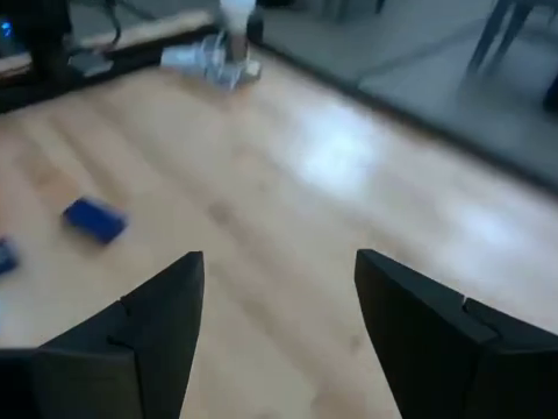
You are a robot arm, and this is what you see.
[request] Is point (x=143, y=139) more remote from the camera than the blue block at (x=94, y=219)? Write 1 for yes and 0 for no.
[reply] 1
[request] Report the depth value at point (x=505, y=59). Measure in cm.
[reply] 282.5 cm
[request] Compute the norm of the vector from the blue block at (x=94, y=219) to point (x=505, y=59). Measure in cm.
[reply] 322.5 cm
[request] Is point (x=234, y=150) less than 30 cm out from the lens? Write 1 for yes and 0 for no.
[reply] 0
[request] Order point (x=122, y=55) and point (x=493, y=77) by distance to the camera: which is closest?
[reply] point (x=122, y=55)
[request] For point (x=345, y=50) and point (x=462, y=228), how much farther from the camera is the first (cm)?
[reply] 228.7 cm
